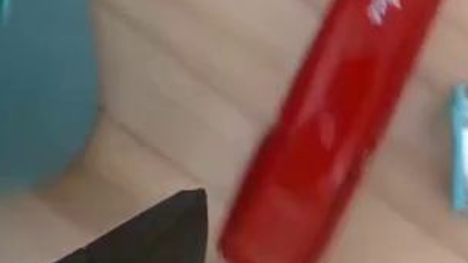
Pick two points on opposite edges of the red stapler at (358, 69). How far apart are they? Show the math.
Physical size ~ 3.4 cm
Opposite edges: (312, 47), (402, 91)
Size in pixels = sqrt((402 - 312)**2 + (91 - 47)**2) = 100 px
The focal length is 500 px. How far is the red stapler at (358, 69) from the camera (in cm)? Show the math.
Distance = focal length * physical size / size in pixels = 500 * 3.4 / 100 = 17.0 cm
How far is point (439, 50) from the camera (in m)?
0.221
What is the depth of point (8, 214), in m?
0.230
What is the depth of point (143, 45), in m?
0.231
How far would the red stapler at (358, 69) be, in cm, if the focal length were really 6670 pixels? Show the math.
Distance = focal length * physical size / size in pixels = 6670 * 3.4 / 100 = 226.8 cm
